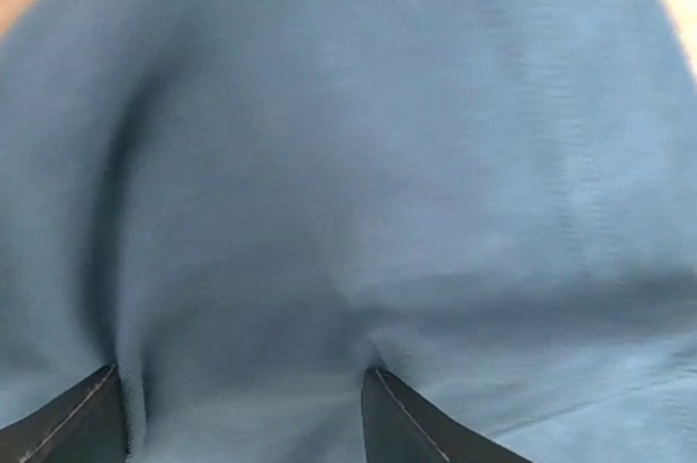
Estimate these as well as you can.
From the lens, the blue-grey cloth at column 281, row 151 is about five inches away.
